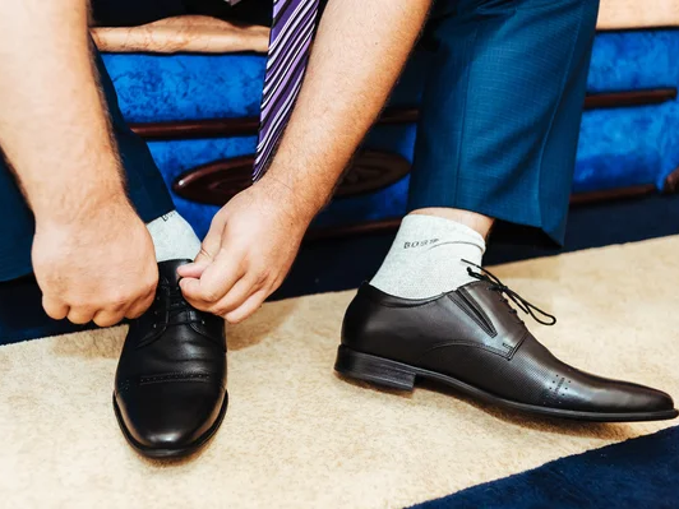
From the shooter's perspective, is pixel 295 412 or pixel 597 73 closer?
pixel 295 412

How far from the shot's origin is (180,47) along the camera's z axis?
88 cm

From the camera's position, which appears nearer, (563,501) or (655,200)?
(563,501)

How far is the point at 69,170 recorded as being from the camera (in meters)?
0.55

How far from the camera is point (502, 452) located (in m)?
0.66

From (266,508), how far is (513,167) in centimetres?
47

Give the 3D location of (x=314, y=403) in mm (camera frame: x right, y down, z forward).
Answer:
(-29, 171, 737)

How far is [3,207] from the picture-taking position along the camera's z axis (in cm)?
66

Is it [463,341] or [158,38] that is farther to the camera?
[158,38]

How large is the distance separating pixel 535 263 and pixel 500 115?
51 centimetres

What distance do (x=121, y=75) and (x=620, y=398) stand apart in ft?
2.38

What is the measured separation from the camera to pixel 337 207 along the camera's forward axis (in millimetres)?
1050

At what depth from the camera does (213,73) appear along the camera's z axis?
92 cm

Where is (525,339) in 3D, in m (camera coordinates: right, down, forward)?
(0.20, 0.09, 0.70)

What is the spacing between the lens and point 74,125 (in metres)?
0.54

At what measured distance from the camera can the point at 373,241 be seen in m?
1.10

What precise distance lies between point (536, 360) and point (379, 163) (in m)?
0.46

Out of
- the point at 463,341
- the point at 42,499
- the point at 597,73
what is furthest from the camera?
the point at 597,73

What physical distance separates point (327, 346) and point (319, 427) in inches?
7.7

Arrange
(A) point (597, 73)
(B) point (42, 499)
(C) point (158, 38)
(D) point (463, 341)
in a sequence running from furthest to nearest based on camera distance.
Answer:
(A) point (597, 73)
(C) point (158, 38)
(D) point (463, 341)
(B) point (42, 499)

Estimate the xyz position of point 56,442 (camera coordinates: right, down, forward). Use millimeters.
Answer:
(-287, 191, 649)

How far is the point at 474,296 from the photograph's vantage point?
713 millimetres

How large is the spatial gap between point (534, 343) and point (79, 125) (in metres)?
0.50
